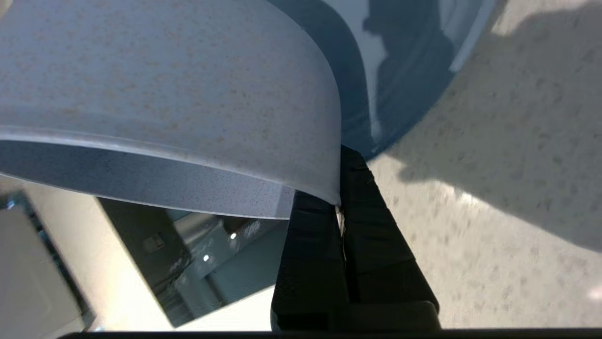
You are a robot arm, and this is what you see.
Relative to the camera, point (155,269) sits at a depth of 40.2 centimetres.
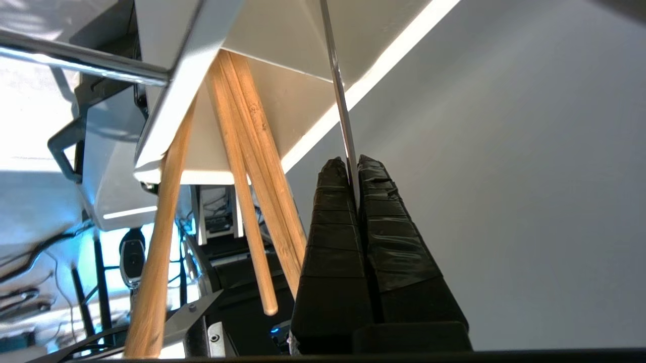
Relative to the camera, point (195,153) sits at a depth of 16.5 centimetres.
